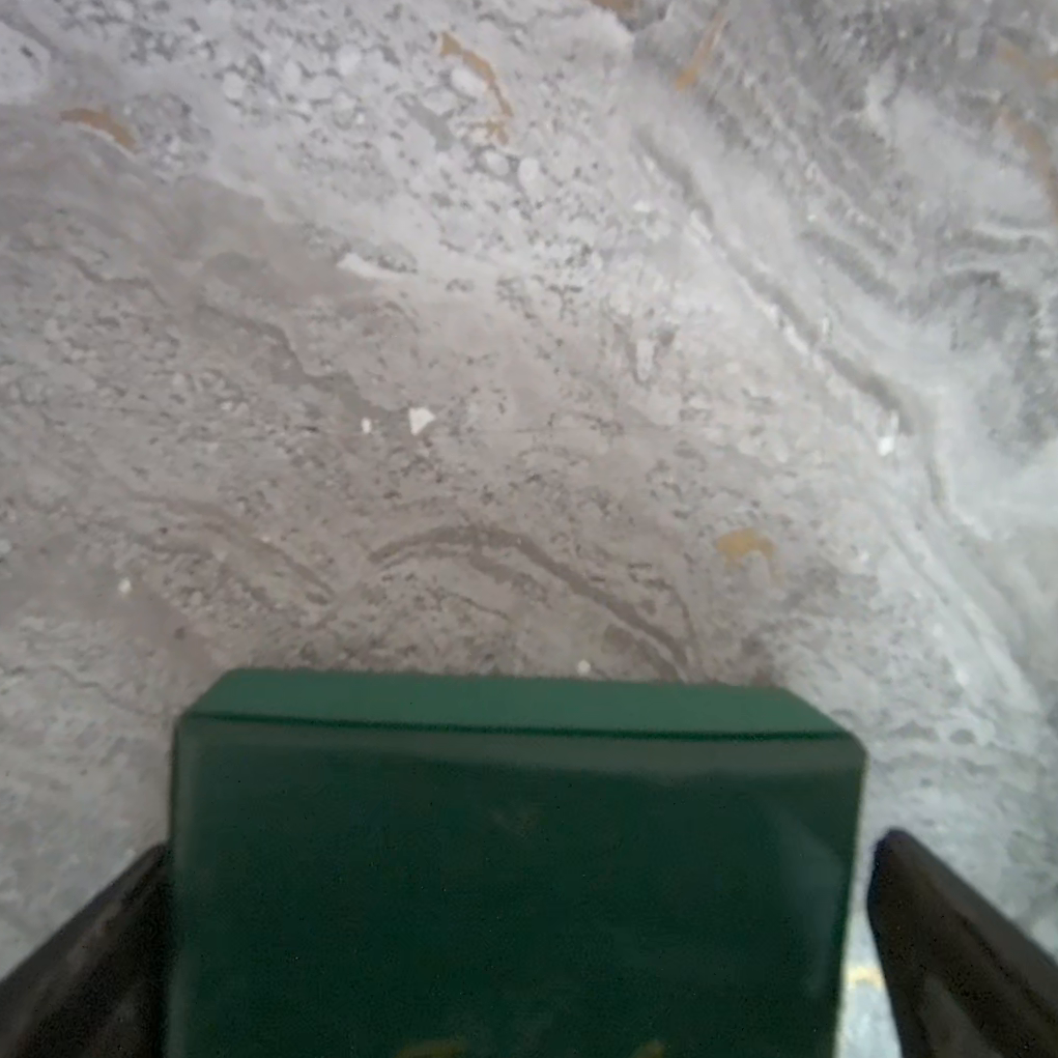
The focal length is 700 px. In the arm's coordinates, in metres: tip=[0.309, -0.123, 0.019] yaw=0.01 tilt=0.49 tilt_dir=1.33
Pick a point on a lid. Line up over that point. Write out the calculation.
Lid: pixel (513, 774)
Going straight down, the gripper lands at: (530, 868)
Offset right in the picture: about -0.005 m
Offset up in the picture: about 0.019 m
Picture right, in the arm's axes = (cos(yaw), sin(yaw)) = (cos(0.01), sin(0.01)) = (1.000, 0.010)
Picture up, in the arm's axes = (-sin(yaw), cos(yaw)) = (-0.010, 1.000)
Move = offset right * picture right + offset up * picture up = -0.005 * (1.000, 0.010) + 0.019 * (-0.010, 1.000) = (-0.005, 0.019) m
Goal = tip + move = (0.309, -0.123) + (-0.005, 0.019) = (0.304, -0.104) m
Distance to move = sqrt((-0.005)^2 + 0.019^2) = 0.01965 m
Already lined up (within 0.02 m)? 0.01965 < 0.02, so yes
